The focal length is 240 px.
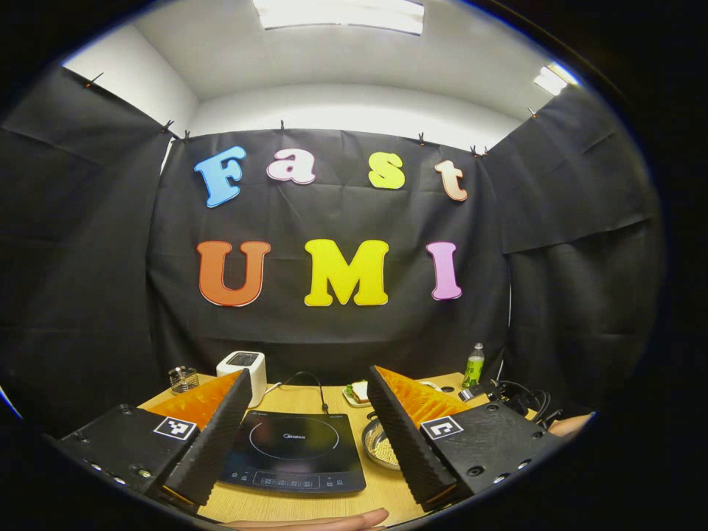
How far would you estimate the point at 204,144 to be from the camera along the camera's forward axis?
2.990 feet

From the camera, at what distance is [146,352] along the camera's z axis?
607mm

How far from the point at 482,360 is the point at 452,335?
0.29m

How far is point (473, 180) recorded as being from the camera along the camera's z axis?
114.9cm

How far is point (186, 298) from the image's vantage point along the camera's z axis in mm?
768

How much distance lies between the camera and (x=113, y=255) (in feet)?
1.72

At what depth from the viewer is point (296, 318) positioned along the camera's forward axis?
86.6 cm

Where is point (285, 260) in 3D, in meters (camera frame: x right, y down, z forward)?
(-0.270, -0.022, 0.907)

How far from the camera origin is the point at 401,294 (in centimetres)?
95.7

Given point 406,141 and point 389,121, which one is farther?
point 389,121

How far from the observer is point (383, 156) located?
109.1 cm

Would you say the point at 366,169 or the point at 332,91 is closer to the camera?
the point at 366,169

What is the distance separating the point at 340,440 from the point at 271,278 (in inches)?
27.57

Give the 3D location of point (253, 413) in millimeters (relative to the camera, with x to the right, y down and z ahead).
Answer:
(-238, 434, 450)

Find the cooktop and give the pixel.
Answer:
[290,450]

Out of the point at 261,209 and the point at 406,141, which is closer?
the point at 261,209

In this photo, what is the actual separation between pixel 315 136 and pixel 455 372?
1.44 m

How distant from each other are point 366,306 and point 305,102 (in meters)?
1.93
